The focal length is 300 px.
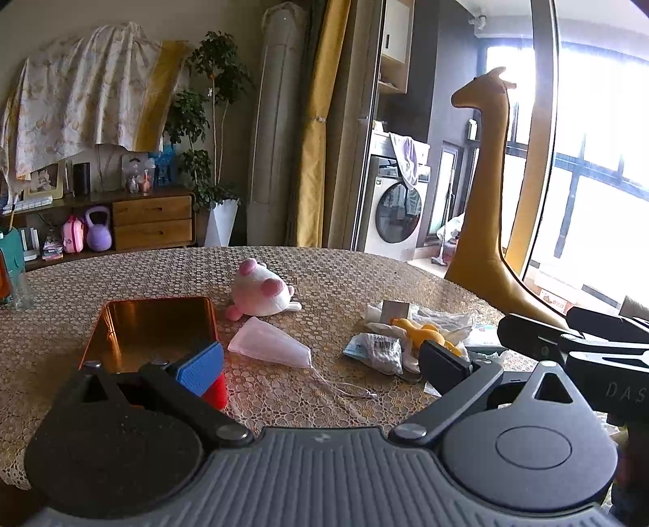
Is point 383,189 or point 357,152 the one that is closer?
point 357,152

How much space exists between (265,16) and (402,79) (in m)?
1.307

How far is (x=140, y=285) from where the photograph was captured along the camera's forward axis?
578 mm

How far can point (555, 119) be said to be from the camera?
0.819 metres

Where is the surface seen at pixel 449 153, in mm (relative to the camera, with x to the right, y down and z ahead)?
(1165, -1060, 2447)

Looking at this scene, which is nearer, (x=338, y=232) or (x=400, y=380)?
(x=400, y=380)

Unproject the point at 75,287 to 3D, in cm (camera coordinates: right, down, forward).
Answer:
(-54.9, 4.0, 51.3)

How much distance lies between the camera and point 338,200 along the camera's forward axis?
6.145 feet

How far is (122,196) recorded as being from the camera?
1.474 meters

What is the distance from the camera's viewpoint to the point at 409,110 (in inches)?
89.03

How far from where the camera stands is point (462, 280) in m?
1.021

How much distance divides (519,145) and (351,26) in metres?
1.789

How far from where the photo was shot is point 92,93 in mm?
1199

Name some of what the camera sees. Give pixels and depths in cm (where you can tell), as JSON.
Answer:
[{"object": "cord", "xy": [321, 378]}, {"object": "yellow soft toy", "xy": [422, 333]}, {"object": "glass", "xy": [19, 289]}, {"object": "round table", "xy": [345, 280], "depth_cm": 73.0}]

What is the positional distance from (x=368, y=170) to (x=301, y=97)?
2.117 feet

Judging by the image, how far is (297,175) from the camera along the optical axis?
5.835ft

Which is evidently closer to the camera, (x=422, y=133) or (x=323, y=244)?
(x=323, y=244)

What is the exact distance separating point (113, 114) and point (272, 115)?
1017mm
